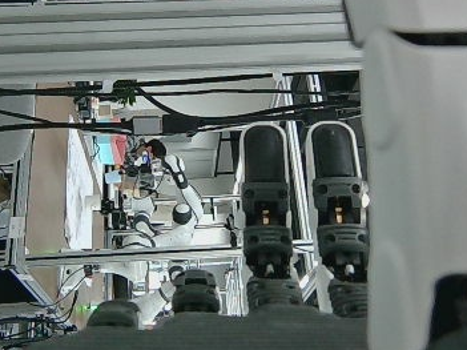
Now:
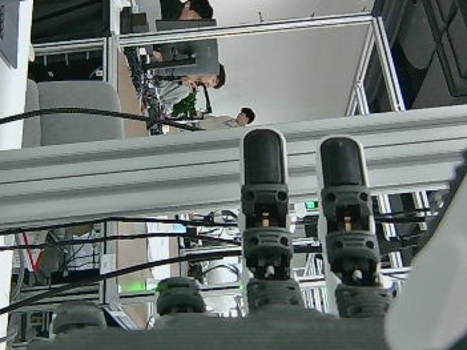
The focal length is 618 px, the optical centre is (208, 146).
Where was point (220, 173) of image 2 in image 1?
[29, 42]
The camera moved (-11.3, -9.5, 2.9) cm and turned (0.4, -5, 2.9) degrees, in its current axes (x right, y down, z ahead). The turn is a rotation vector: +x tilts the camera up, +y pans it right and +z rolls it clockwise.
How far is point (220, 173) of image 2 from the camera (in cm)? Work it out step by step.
Match in image 1: (29, 42)
Lens distortion: small
Without the rotation = (29, 42) rotated by (-0.4, 5, -2.9) degrees = (82, 56)
Parallax in x = 82 - 220 = -138 px
Pixels from centre = 82 - 208 = -126 px
Depth = (focal length · move right - pixels from centre · move ahead) / parallax = (618 · (-11.3) - (-126) · 2.9) / (-138) = (-6983.4 - (-365.4)) / (-138) = -6618 / (-138) = 48.0 cm
